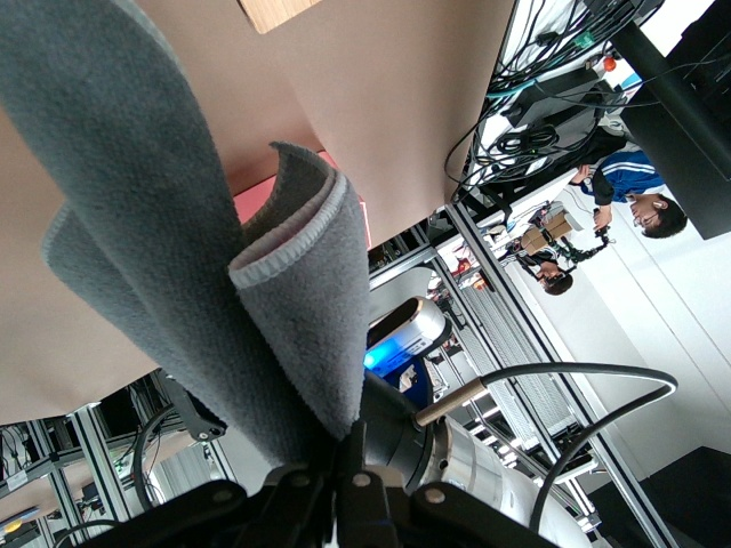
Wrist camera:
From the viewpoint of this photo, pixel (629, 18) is 66.8 cm away.
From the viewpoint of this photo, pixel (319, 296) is 12.8 cm away.
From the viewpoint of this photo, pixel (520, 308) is 124.2 cm away.
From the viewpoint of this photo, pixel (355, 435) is 14.8 cm away.
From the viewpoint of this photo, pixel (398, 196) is 99.4 cm away.
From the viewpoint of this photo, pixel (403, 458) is 28.1 cm away.
